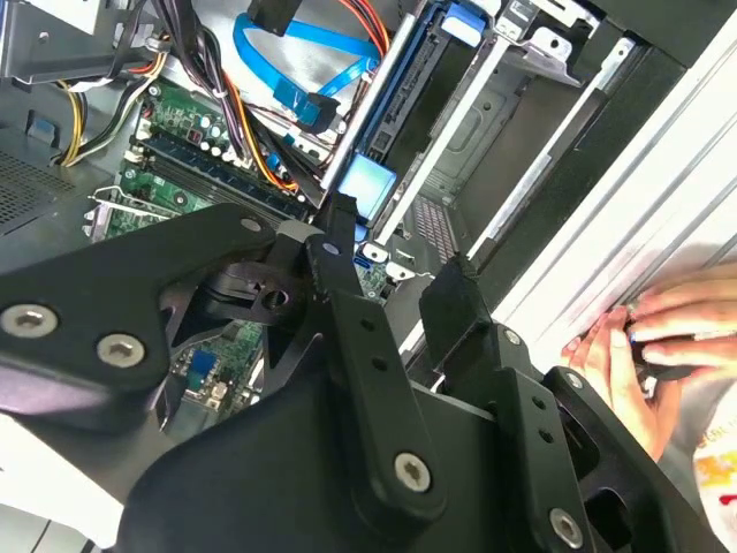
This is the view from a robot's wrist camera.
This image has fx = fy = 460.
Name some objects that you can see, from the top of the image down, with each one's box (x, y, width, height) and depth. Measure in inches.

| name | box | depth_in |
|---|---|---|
| green motherboard | [136, 81, 178, 147] | 13.8 |
| green motherboard | [104, 83, 283, 348] | 17.9 |

